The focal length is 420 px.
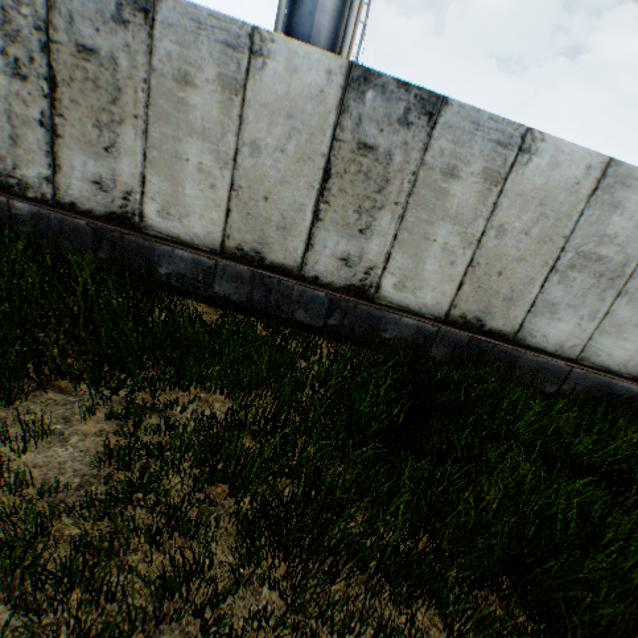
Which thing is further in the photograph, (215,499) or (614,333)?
(614,333)

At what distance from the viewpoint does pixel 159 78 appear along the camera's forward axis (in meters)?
5.96

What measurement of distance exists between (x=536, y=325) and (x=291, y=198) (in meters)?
4.36

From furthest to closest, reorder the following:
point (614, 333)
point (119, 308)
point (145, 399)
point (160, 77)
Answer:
1. point (614, 333)
2. point (160, 77)
3. point (119, 308)
4. point (145, 399)

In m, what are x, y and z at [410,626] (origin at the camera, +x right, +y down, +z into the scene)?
(0.67, 2.27, 2.86)

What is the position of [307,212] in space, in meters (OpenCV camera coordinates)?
(-0.15, -1.53, 6.39)

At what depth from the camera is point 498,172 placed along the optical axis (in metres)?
5.89

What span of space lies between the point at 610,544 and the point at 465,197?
4649 mm

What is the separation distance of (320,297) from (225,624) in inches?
193

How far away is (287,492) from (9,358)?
2.79 m

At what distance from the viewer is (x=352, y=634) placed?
2903 mm

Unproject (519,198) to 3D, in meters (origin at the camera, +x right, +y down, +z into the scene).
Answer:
(2.86, -1.69, 5.99)

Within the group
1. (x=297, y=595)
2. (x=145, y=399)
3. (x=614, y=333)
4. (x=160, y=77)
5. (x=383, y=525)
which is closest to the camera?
(x=297, y=595)

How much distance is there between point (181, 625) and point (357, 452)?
212 centimetres

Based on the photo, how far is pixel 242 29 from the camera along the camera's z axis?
5643 millimetres

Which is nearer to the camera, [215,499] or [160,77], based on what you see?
[215,499]

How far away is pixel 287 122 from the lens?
597cm

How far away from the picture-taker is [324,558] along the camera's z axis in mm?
3256

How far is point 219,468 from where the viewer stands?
3.84 meters

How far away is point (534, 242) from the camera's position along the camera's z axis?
20.3 ft

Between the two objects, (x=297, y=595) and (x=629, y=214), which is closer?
(x=297, y=595)

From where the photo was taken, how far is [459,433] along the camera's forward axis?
15.4 ft

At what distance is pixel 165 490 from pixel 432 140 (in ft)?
17.4
